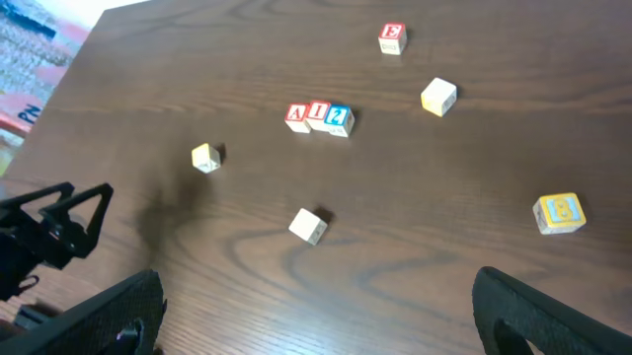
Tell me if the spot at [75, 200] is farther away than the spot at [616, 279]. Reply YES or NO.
YES
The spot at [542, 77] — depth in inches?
The estimated depth of the spot at [542, 77] from the camera is 15.0 inches.
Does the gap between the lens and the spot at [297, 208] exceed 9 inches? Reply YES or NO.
YES
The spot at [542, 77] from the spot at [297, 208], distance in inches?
Between the spot at [542, 77] and the spot at [297, 208], the distance is 13.4 inches.
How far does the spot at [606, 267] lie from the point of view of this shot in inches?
The camera sees the spot at [606, 267] at a depth of 11.4 inches.
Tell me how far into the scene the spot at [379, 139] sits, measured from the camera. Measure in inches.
The range from the camera to the spot at [379, 139] is 16.8 inches.
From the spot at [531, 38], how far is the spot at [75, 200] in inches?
Measured point to point, the spot at [531, 38] and the spot at [75, 200] are 22.9 inches apart.
